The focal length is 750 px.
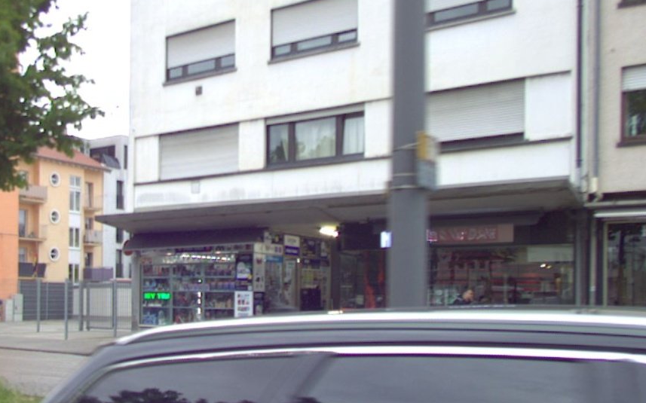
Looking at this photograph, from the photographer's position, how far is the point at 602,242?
57.7 feet

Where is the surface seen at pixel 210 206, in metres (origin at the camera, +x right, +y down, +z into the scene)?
(-3.28, 0.11, 22.04)

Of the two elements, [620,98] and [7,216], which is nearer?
[620,98]

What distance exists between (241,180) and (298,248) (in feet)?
11.4

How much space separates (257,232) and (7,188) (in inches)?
454

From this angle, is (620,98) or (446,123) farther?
(446,123)

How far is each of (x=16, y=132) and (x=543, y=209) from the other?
40.2ft

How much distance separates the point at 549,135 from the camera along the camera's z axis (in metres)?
18.2

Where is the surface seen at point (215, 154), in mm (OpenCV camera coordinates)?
(-3170, -1386, 22255)

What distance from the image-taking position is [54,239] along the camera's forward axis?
53797mm

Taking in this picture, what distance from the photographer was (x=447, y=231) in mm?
19027

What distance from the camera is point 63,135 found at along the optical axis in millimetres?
9138

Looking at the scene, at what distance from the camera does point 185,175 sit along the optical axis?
22648 mm

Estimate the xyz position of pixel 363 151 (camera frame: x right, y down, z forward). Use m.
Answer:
(0.94, -1.22, 20.03)

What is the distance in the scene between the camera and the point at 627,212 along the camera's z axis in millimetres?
17184

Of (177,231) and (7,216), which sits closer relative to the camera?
(177,231)

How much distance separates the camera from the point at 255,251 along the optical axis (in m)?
21.7

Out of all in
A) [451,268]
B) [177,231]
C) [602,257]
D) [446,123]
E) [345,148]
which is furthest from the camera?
[451,268]

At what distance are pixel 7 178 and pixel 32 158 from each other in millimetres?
421

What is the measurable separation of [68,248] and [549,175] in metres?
44.4

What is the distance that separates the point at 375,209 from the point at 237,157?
4.74m

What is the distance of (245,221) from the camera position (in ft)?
68.6

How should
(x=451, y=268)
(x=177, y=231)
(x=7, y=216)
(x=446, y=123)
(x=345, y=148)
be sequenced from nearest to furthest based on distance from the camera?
(x=446, y=123), (x=345, y=148), (x=177, y=231), (x=451, y=268), (x=7, y=216)
